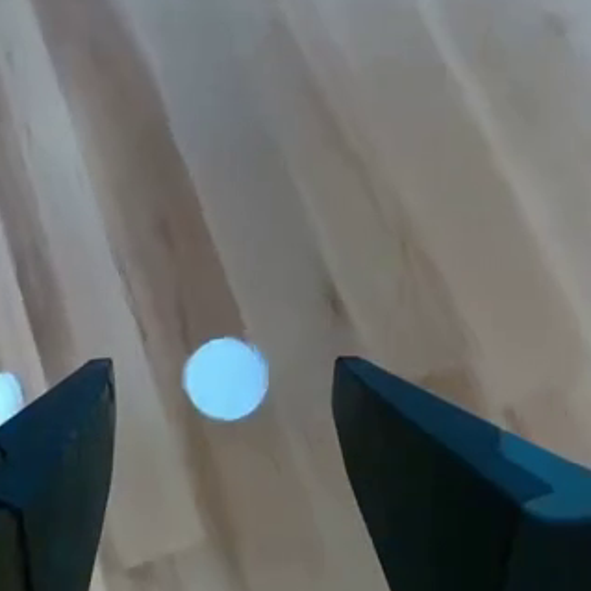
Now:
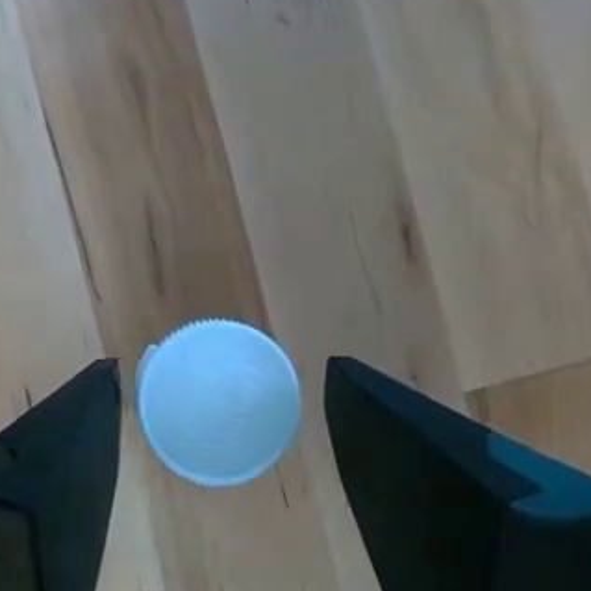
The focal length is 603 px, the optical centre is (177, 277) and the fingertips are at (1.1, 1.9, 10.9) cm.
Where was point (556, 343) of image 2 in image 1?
[435, 356]
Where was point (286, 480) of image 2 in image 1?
[276, 453]
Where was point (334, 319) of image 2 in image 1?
[298, 354]
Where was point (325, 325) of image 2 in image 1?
[292, 356]
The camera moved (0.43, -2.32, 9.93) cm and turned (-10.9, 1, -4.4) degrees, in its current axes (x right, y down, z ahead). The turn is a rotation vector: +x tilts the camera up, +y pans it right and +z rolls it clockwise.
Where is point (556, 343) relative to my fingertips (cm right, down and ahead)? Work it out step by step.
Match in image 1: (435, 356)
Lens distortion: small
With the camera's turn undone = (435, 356) rotated by (10.9, -1, 4.4) degrees = (418, 260)
Parallax in x = 418 - 556 = -138 px
Pixels from centre = 418 - 177 = 241 px
Depth = (focal length · move right - pixels from centre · move ahead) / parallax = (603 · 0.43 - 241 · 9.93) / (-138) = (259.29 - 2393.13) / (-138) = -2133.84 / (-138) = 15.5 cm
Right of the camera = (x - centre x) · depth / focal length = (556 - 177) · 15.5 / 603 = 9.7 cm
Down from the camera = (y - centre y) · depth / focal length = (343 - 277) · 15.5 / 603 = 1.7 cm
From the fingertips = (right, down, depth) - fingertips = (9.7, 1.7, 15.5) - (1.1, 1.9, 10.9) = (8.6, -0.2, 4.6) cm
Between the fingers? no
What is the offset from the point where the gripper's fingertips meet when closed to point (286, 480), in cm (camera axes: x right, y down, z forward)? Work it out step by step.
Match in image 1: (276, 453)
Lens distortion: small
With the camera's turn undone = (276, 453) rotated by (10.9, -1, 4.4) degrees = (253, 340)
Parallax in y = 340 - 480 = -140 px
Pixels from centre = 340 - 277 = 63 px
Depth = (focal length · move down - pixels from centre · move ahead) / parallax = (603 · (-2.32) - 63 · 9.93) / (-140) = (-1398.96 - 625.59) / (-140) = -2024.55 / (-140) = 14.5 cm
Right of the camera = (x - centre x) · depth / focal length = (286 - 177) · 14.5 / 603 = 2.6 cm
Down from the camera = (y - centre y) · depth / focal length = (480 - 277) · 14.5 / 603 = 4.9 cm
From the fingertips = (right, down, depth) - fingertips = (2.6, 4.9, 14.5) - (1.1, 1.9, 10.9) = (1.5, 3.0, 3.6) cm
Between the fingers? no
